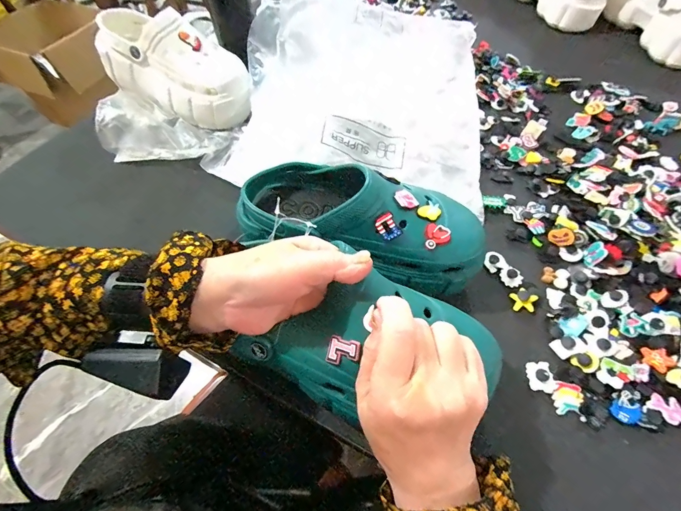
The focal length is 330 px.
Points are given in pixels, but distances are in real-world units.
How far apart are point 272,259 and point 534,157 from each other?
1.383ft

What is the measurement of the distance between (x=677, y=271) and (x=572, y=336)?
5.77 inches

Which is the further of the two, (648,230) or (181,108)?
(181,108)

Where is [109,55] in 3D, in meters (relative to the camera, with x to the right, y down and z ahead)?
(-0.336, -0.291, 0.489)

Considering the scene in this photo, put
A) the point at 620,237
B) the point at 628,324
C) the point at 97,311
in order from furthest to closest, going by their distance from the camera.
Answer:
the point at 620,237, the point at 628,324, the point at 97,311

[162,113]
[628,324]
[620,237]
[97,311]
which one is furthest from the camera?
[162,113]

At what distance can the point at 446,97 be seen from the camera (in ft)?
1.629

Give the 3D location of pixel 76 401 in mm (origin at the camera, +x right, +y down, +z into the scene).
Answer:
(-880, 486, 1113)

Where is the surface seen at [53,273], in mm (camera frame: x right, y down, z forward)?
(-203, 13, 236)

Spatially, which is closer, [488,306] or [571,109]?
[488,306]

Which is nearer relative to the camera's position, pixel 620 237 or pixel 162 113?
pixel 620 237

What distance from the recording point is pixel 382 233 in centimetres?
29.9

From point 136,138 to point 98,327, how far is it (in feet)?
1.107

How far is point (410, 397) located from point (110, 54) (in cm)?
60.7

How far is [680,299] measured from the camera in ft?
1.136

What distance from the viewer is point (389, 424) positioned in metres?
0.180

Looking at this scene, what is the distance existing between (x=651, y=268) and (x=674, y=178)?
0.590ft

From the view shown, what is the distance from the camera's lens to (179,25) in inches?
18.48

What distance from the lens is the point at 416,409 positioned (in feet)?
0.584

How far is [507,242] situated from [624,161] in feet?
0.765

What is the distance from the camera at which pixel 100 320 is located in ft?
0.772

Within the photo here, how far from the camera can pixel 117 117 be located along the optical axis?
1.540 feet

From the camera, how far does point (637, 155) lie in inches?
18.58
